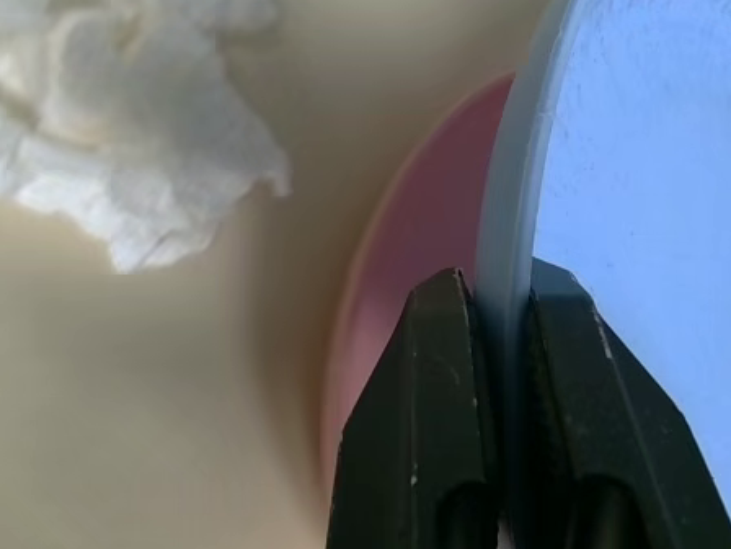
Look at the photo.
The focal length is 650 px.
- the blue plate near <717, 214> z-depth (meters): 0.151
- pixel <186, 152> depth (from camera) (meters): 0.144
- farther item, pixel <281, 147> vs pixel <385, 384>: pixel <281, 147>
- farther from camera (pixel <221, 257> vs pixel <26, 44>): pixel <221, 257>
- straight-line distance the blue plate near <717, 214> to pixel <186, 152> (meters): 0.127
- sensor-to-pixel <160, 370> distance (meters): 0.145
